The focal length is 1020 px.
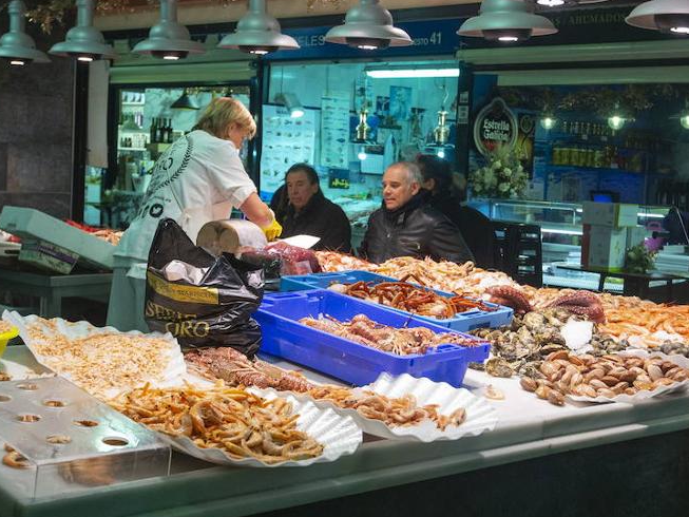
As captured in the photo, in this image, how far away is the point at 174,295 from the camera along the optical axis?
353 centimetres

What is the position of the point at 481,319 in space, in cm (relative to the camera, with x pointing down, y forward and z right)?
(24, 407, 55)

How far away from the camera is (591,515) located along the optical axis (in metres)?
3.10

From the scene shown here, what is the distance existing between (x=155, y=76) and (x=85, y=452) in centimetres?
1051

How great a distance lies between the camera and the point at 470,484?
111 inches

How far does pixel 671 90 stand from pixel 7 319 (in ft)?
18.1

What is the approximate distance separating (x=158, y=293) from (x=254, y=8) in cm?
331

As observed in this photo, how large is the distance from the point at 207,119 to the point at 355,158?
461 cm

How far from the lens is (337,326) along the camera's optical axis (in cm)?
366

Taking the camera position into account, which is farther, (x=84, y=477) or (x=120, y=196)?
(x=120, y=196)

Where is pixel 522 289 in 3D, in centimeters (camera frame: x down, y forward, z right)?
(15, 493, 87)

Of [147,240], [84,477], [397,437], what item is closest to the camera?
[84,477]

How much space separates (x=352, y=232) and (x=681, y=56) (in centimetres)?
387

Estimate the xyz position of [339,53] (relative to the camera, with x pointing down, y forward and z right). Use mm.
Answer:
(-2047, 10189, -50)

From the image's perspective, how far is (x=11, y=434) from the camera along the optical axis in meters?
2.42

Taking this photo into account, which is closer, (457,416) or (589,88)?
(457,416)

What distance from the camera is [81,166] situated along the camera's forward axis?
12291 mm

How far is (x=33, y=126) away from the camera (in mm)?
11823

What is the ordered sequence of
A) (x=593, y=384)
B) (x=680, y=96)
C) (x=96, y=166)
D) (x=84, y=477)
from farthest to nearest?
(x=96, y=166) → (x=680, y=96) → (x=593, y=384) → (x=84, y=477)

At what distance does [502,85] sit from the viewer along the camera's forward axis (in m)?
8.61

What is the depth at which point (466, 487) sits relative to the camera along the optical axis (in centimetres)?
281

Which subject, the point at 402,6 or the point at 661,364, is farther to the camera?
the point at 402,6

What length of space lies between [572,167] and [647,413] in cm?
522
